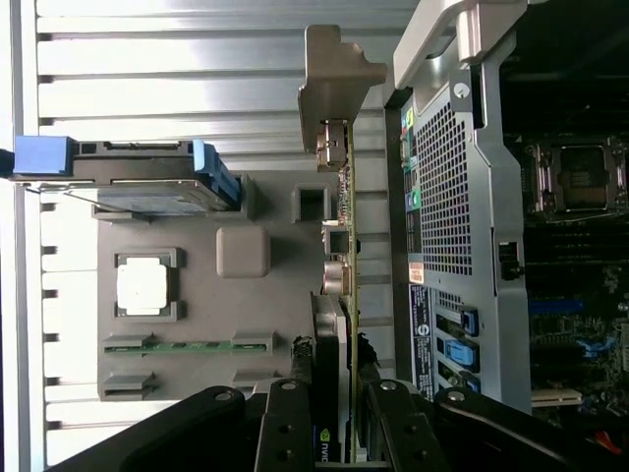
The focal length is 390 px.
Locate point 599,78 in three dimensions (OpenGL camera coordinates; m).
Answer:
(0.264, 0.150, -0.354)

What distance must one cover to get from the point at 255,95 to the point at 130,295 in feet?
0.705

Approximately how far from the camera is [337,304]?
0.146 metres

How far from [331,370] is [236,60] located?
330mm

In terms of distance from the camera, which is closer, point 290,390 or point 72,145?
point 290,390

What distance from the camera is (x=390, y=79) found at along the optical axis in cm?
34.2

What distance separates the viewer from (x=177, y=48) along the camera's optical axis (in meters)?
0.366

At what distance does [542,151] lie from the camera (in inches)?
13.92

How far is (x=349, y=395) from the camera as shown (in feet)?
0.426

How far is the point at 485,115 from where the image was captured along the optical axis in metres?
0.218

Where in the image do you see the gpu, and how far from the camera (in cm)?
[344, 286], 14.9 cm

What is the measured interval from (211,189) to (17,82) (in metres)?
0.275

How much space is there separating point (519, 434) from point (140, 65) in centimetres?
40.9

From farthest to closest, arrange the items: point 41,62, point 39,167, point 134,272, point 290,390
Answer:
point 41,62
point 134,272
point 39,167
point 290,390

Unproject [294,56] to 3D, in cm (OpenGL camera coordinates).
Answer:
(-1.9, 17.6, -36.9)

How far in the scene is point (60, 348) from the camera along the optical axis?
0.353 meters

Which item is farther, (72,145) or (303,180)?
(303,180)

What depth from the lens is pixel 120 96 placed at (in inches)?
14.32
